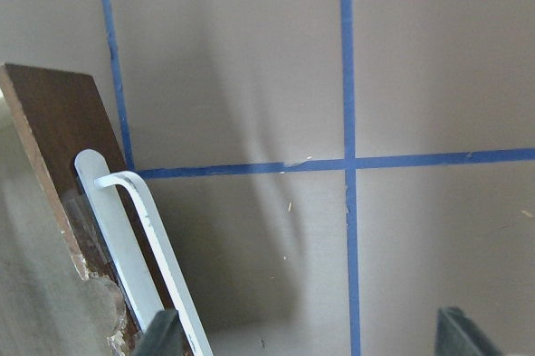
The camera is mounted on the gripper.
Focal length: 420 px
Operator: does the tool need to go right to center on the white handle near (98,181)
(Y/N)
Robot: N
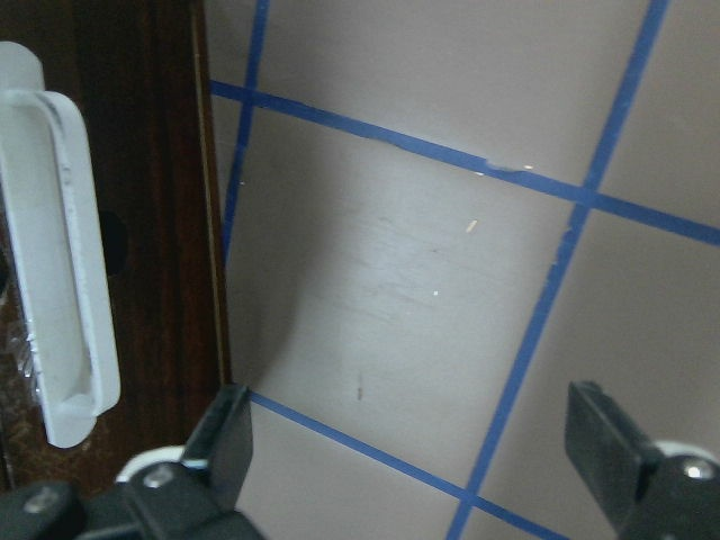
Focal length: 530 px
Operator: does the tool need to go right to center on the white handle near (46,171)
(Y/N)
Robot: N
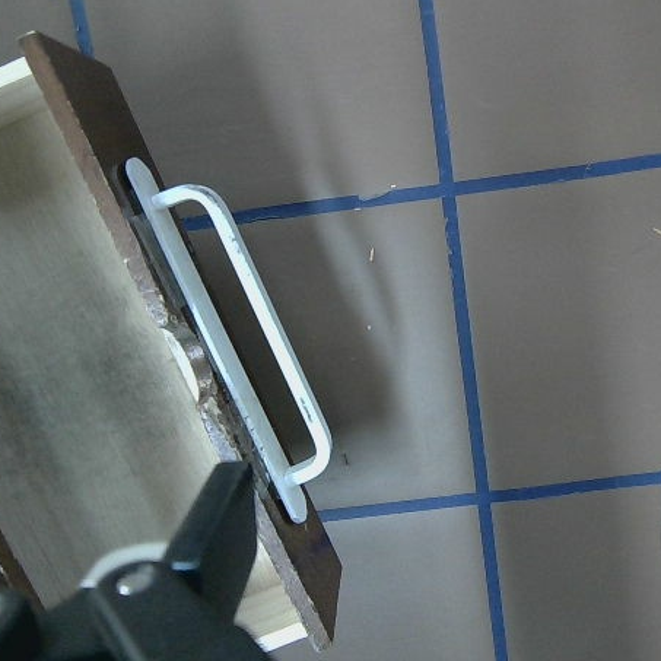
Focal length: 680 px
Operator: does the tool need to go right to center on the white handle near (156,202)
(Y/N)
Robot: N
